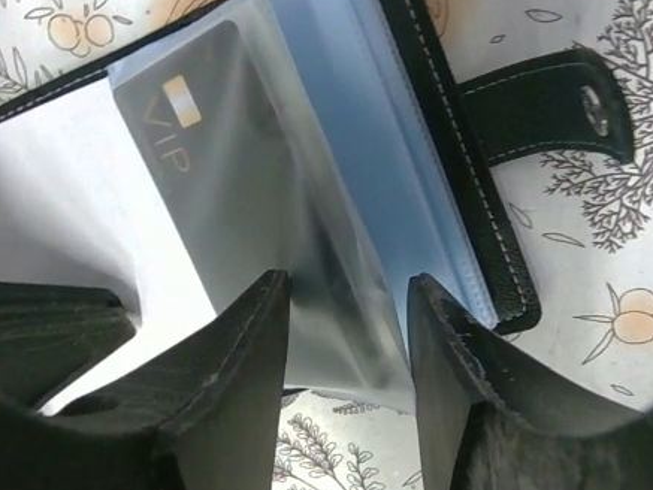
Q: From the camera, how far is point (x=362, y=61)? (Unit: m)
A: 0.143 meters.
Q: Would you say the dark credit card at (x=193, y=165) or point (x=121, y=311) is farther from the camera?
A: Point (x=121, y=311).
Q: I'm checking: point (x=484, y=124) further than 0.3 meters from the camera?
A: No.
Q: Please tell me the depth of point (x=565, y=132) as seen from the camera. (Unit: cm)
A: 14.8 centimeters.
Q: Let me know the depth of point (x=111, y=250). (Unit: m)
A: 0.182 meters.
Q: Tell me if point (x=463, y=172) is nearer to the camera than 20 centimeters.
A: Yes.
